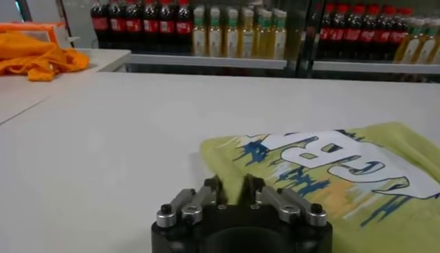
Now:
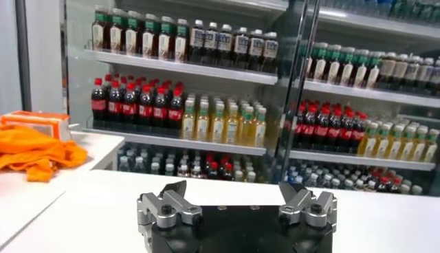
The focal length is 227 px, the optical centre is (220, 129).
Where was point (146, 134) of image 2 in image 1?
[155, 53]
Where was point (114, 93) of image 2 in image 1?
[114, 8]
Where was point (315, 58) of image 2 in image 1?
out of view
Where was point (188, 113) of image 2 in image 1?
[197, 25]
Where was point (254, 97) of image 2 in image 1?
[272, 6]
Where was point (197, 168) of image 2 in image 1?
hidden
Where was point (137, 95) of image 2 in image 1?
[140, 8]
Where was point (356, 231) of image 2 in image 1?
[395, 110]
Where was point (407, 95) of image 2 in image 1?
out of view
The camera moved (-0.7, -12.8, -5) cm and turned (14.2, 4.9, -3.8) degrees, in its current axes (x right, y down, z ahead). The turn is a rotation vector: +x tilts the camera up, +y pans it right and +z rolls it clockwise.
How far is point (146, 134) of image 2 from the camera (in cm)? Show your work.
Same point in image 1: (155, 53)
Lens distortion: small
With the camera's turn undone = (155, 53) rotated by (-14.2, -4.9, 3.8) degrees = (141, 106)
Shift in y = 106 - 134 = -28 px
Pixels from centre = 106 - 129 = -23 px
Depth = (focal length * move down - pixels from centre * move ahead) / shift = (227 * (-12.8) - (-23) * (-5)) / (-28) = (-2905.6 - 115) / (-28) = -3020.6 / (-28) = 107.9 cm
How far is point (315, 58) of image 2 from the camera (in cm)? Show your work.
Same point in image 1: out of view, so can't triangulate
Depth: about 111.2 cm
